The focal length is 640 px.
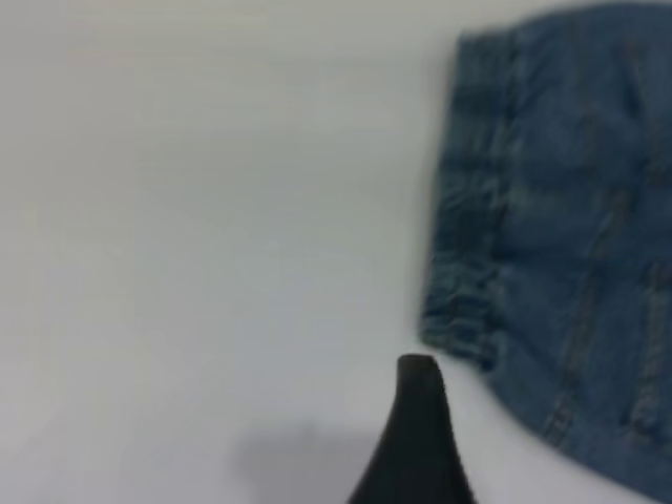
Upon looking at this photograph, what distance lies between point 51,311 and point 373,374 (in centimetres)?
20.6

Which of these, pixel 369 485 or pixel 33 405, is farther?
pixel 33 405

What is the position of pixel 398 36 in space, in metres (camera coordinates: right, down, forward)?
(0.041, -0.168, 0.484)

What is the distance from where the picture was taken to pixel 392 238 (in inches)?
16.97

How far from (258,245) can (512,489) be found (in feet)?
0.716

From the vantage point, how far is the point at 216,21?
48.3 centimetres

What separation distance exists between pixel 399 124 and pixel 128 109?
0.628 ft

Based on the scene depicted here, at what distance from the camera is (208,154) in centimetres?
44.7

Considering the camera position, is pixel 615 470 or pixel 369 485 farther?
pixel 615 470

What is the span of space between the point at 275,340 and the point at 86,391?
117 mm

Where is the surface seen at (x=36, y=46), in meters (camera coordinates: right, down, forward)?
(-0.222, -0.155, 0.470)

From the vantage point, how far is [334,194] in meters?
0.440

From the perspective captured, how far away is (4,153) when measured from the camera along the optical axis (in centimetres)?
44.3

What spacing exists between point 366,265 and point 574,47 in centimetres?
21.7

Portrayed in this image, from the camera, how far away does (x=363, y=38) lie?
0.482m

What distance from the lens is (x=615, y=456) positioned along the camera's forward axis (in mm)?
383

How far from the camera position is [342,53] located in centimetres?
47.7

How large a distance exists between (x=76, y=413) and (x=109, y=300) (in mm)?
71

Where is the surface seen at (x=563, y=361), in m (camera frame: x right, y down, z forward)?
(0.134, 0.062, 0.394)

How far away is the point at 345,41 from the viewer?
1.576ft
